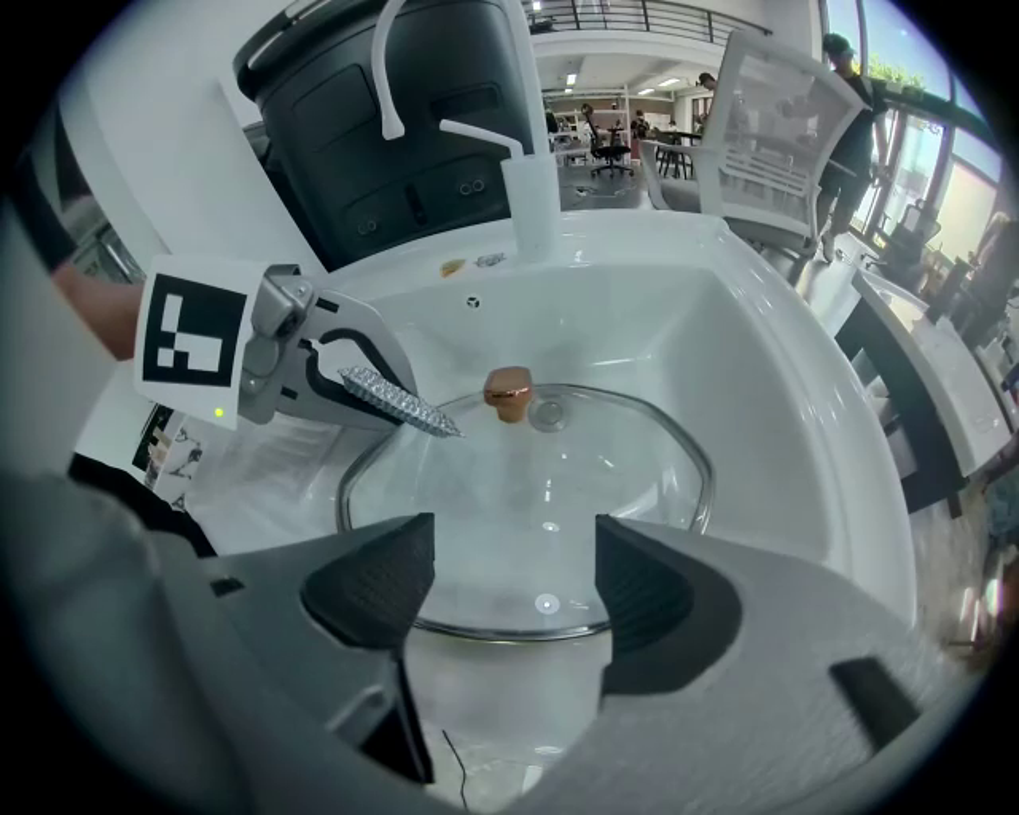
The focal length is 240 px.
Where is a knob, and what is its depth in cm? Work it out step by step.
Pixel: (510, 390)
Edge pixels: (484, 394), (532, 394)
Size in the image = 532 - 484 = 48 px
True size: about 3.3 cm
Depth = focal length * true size / size in the image = 240 * 3.3 / 48 = 16.5 cm
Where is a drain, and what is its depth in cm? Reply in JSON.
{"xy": [548, 416], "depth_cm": 33.1}
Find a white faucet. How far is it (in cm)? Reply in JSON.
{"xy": [534, 204], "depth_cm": 20.7}
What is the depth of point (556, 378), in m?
0.348
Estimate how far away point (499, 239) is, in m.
0.293
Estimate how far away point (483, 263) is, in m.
0.282
